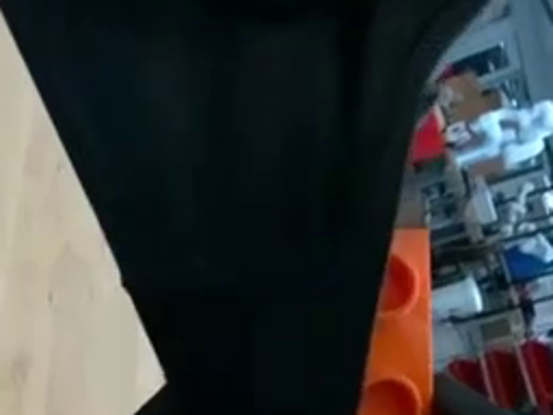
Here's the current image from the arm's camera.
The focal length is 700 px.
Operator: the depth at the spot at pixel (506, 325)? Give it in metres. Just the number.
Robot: 4.808
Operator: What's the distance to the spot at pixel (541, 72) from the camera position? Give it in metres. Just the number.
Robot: 4.875
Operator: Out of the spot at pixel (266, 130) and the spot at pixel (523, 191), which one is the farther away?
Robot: spot at pixel (523, 191)
